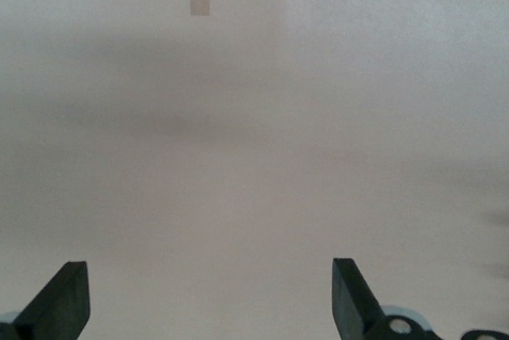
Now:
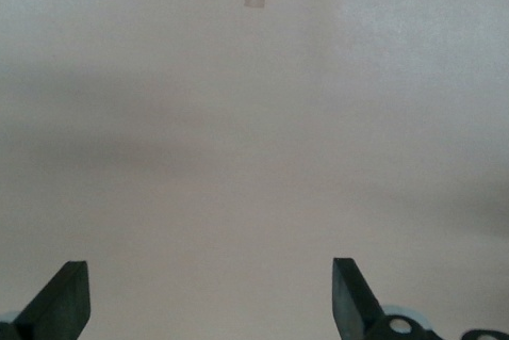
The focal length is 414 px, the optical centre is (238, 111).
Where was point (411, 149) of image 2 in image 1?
[362, 148]
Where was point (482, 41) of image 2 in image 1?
[431, 39]
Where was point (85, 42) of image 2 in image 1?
[48, 55]
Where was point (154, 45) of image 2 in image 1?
[110, 56]
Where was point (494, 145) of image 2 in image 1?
[447, 142]
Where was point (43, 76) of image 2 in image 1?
[13, 88]
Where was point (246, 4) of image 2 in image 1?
[193, 13]
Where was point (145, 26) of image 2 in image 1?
[100, 38]
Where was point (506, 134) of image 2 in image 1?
[459, 132]
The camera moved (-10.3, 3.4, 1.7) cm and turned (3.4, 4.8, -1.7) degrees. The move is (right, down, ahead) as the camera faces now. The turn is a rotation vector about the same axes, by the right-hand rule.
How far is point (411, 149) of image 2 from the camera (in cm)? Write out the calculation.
Match in image 1: (362, 148)
Lens distortion: small
With the camera's turn undone = (362, 148) rotated by (-3.4, -4.8, 1.7) degrees = (324, 175)
Parallax in x = 324 - 411 = -87 px
Pixels from centre = 324 - 238 = 86 px
Depth = (focal length × move right - pixels from centre × move ahead) / parallax = (414 × (-10.3) - 86 × 1.7) / (-87) = (-4264.2 - 146.2) / (-87) = -4410.4 / (-87) = 50.7 cm
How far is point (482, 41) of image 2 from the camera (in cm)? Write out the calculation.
Match in image 1: (431, 39)
Lens distortion: small
With the camera's turn undone = (431, 39) rotated by (-3.4, -4.8, 1.7) degrees = (391, 71)
Parallax in x = 391 - 482 = -91 px
Pixels from centre = 391 - 238 = 153 px
Depth = (focal length × move right - pixels from centre × move ahead) / parallax = (414 × (-10.3) - 153 × 1.7) / (-91) = (-4264.2 - 260.1) / (-91) = -4524.3 / (-91) = 49.7 cm
